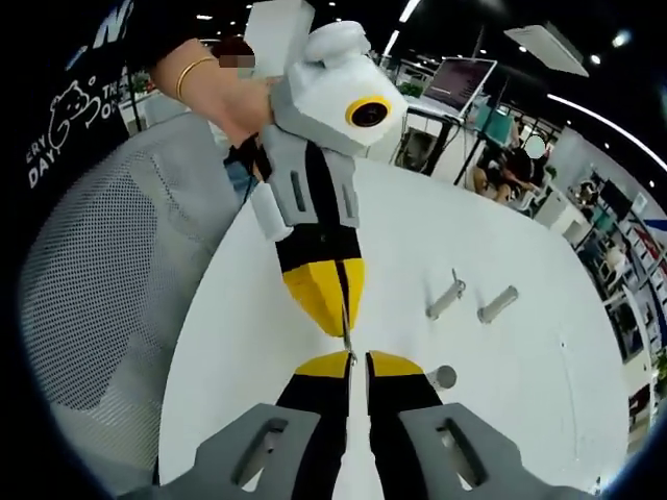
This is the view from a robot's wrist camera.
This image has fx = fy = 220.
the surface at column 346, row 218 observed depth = 14.7 centimetres
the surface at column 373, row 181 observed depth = 43.9 centimetres
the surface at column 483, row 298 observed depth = 28.1 centimetres
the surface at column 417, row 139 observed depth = 210.8 centimetres
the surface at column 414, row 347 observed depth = 21.2 centimetres
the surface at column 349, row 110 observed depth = 10.7 centimetres
